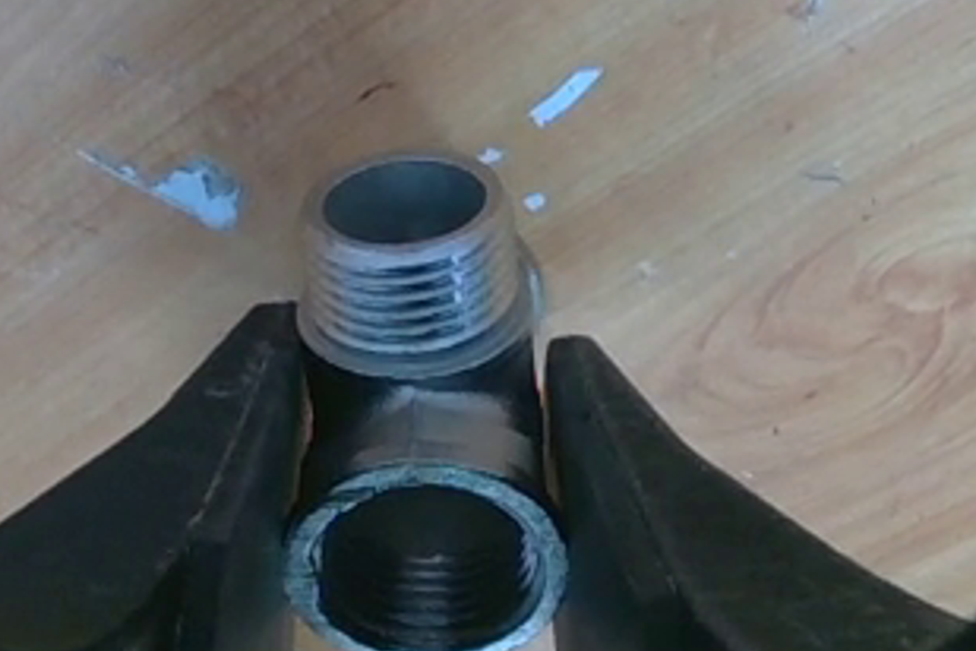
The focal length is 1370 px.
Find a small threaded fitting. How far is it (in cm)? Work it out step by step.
Position in the image: (418, 279)
Edges: (304, 265), (529, 265)
Span in the image = 529 − 304 = 225 px
True span ≈ 2.1 cm
Distance from the camera = focal length × true span / span in the image = 1370 × 2.1 / 225 = 12.8 cm
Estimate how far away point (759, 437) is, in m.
0.170
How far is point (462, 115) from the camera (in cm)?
14.5
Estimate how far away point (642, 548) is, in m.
0.086
